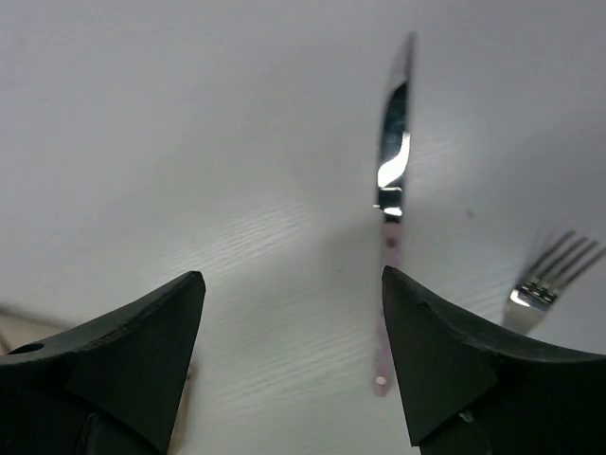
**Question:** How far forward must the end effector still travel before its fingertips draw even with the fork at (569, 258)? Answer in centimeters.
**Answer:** 5.0 centimeters

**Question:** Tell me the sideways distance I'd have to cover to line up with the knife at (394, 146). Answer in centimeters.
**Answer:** 6.4 centimeters to the right

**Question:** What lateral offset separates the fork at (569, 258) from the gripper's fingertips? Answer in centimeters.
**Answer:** 16.7 centimeters to the right

